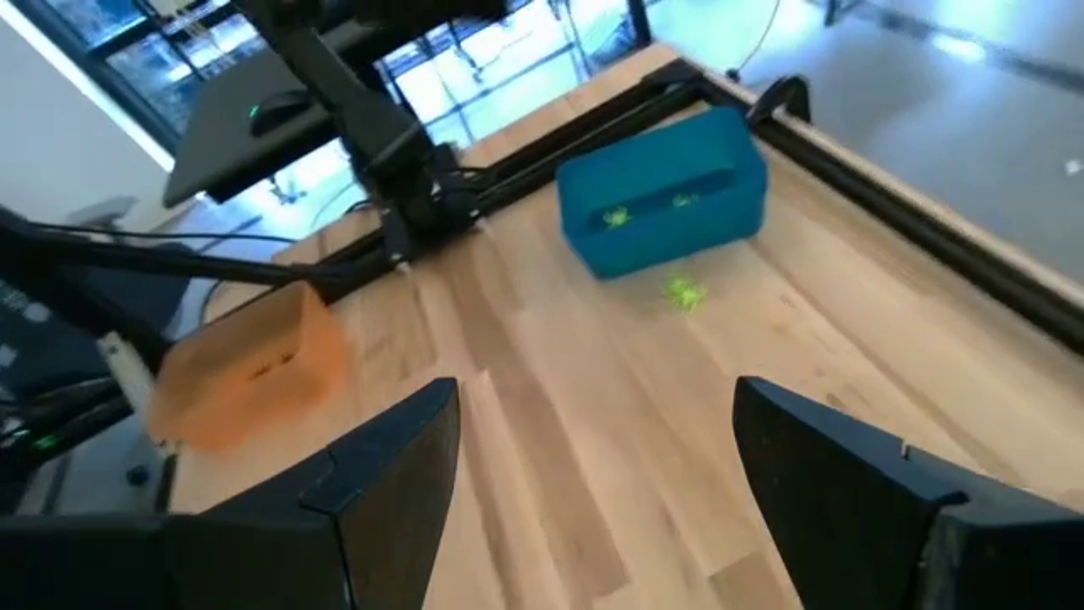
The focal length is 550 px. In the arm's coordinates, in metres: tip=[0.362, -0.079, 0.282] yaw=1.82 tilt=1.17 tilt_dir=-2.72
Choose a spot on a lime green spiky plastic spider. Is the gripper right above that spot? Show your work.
Lime green spiky plastic spider: pixel (686, 293)
Spot straight below the gripper: below the picture
Offset right in the picture ~ 0.008 m
Offset up in the picture ~ 0.289 m
Picture right, in the arm's axes = (cos(yaw), sin(yaw)) = (cos(1.82), sin(1.82)) = (-0.247, 0.969)
Picture up, in the arm's axes = (-sin(yaw), cos(yaw)) = (-0.969, -0.247)
Move = offset right * picture right + offset up * picture up = 0.008 * (-0.247, 0.969) + 0.289 * (-0.969, -0.247) = (-0.282, -0.064) m
Target = tip + move = (0.362, -0.079) + (-0.282, -0.064) = (0.080, -0.143) m
Length of the move = sqrt((-0.282)**2 + (-0.064)**2) = 0.289 m
Lined up (within 0.02 m)? 0.289 >= 0.02, so no
